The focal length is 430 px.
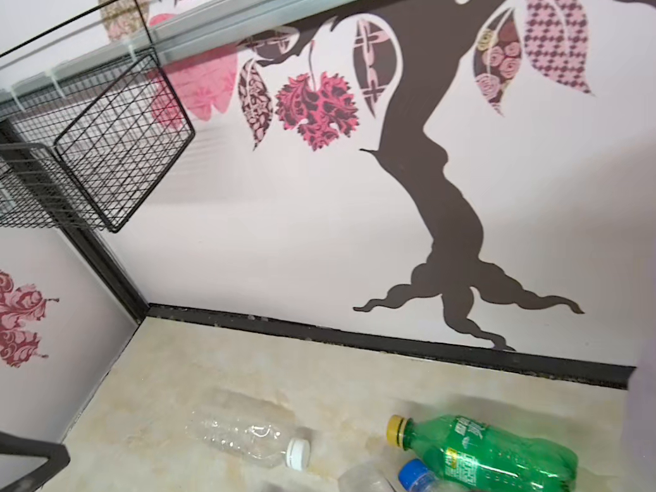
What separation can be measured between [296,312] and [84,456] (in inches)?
15.11

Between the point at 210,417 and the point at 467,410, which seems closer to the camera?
the point at 467,410

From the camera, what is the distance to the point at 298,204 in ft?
1.743

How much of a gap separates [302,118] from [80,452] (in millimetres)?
560

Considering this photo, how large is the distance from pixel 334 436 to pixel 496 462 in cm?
18.1

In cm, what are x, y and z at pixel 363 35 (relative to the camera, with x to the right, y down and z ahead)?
(2.5, -16.6, 38.4)

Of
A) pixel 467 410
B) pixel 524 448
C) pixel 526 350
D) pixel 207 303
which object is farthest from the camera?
pixel 207 303

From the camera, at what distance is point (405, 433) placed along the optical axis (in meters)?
0.456

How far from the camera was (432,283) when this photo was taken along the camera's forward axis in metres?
0.549

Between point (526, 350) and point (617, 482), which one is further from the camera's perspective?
point (526, 350)

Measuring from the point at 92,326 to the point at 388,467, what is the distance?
0.568m

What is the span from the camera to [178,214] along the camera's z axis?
23.95 inches

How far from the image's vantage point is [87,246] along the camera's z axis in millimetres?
696

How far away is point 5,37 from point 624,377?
78.9cm

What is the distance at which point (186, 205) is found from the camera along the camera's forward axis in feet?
1.936

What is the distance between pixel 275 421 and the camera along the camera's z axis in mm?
543

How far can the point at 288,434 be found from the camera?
528 millimetres

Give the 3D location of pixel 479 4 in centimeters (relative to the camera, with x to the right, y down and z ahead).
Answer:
(10.6, -16.5, 35.1)

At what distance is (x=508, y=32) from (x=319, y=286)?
0.361 m

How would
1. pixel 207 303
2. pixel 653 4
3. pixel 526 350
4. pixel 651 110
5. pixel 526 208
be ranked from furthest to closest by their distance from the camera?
pixel 207 303, pixel 526 350, pixel 526 208, pixel 651 110, pixel 653 4

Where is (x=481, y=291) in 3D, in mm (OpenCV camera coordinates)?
(171, 51, 533)

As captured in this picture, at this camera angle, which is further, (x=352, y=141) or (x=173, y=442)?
(x=173, y=442)

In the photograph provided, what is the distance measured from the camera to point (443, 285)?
54.5 centimetres
